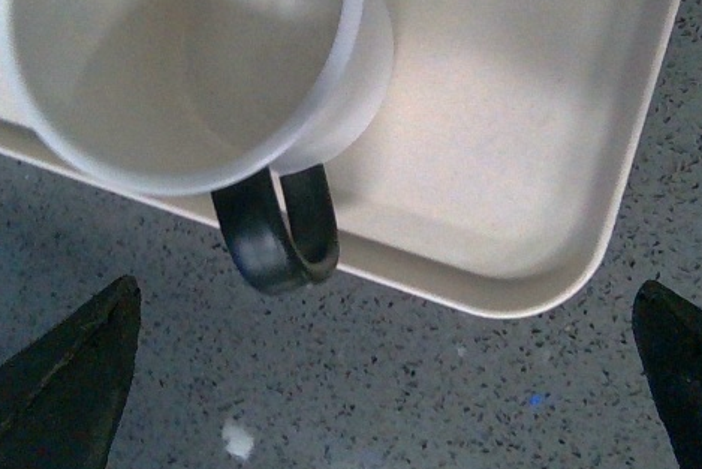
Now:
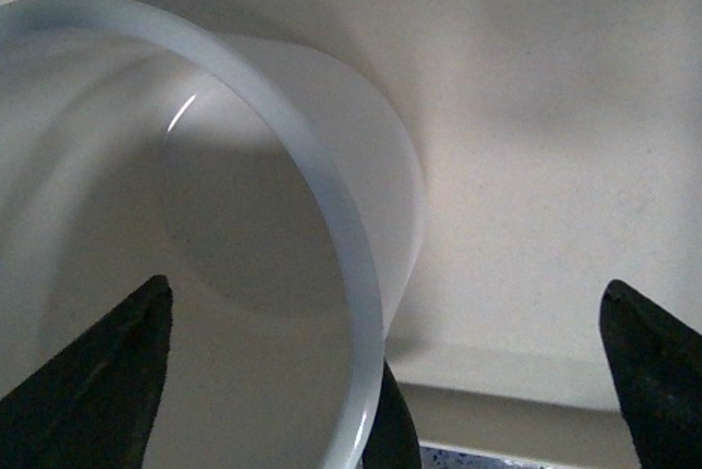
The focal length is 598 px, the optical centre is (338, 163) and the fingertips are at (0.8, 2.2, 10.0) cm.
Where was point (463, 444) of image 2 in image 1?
[372, 271]
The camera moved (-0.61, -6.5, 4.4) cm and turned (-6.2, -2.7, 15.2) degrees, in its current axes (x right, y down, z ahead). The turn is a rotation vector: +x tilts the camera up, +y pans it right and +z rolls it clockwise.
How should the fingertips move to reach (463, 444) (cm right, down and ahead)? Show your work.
In image 1: (372, 271)
Lens distortion: small
With the camera's turn undone = (372, 271) rotated by (6.2, 2.7, -15.2) degrees = (418, 190)
Disparity in y = 190 - 444 = -254 px
Pixels from centre = 190 - 163 = 27 px
Depth = (focal length * move down - pixels from centre * move ahead) / disparity = (598 * (-6.5) - 27 * 4.4) / (-254) = (-3887 - 118.8) / (-254) = -4005.8 / (-254) = 15.8 cm
Right of the camera = (x - centre x) * depth / focal length = (463 - 338) * 15.8 / 598 = 3.3 cm
Down from the camera = (y - centre y) * depth / focal length = (444 - 163) * 15.8 / 598 = 7.4 cm
Offset = (right, down, depth) - fingertips = (3.3, 7.4, 15.8) - (0.8, 2.2, 10.0) = (2.5, 5.2, 5.8) cm
Between the fingers? no
